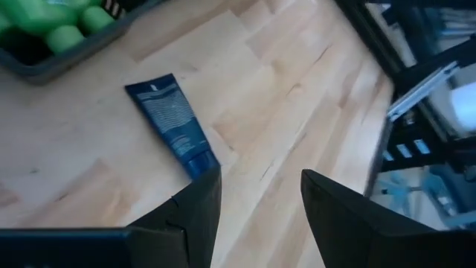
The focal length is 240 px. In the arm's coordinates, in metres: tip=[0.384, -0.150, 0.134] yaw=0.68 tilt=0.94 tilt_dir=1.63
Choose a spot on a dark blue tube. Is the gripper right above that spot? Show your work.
Dark blue tube: pixel (156, 94)
Going straight down, the gripper lands at: (159, 201)
Offset right in the picture ≈ -0.018 m
Offset up in the picture ≈ 0.091 m
Picture right, in the arm's axes = (cos(yaw), sin(yaw)) = (cos(0.68), sin(0.68)) = (0.778, 0.629)
Picture up, in the arm's axes = (-sin(yaw), cos(yaw)) = (-0.629, 0.778)
Move = offset right * picture right + offset up * picture up = -0.018 * (0.778, 0.629) + 0.091 * (-0.629, 0.778) = (-0.071, 0.059) m
New position = tip + move = (0.384, -0.150) + (-0.071, 0.059) = (0.313, -0.091) m
Distance to move = sqrt((-0.071)^2 + 0.059^2) = 0.092 m
Lined up (within 0.02 m)? 0.092 >= 0.02, so no
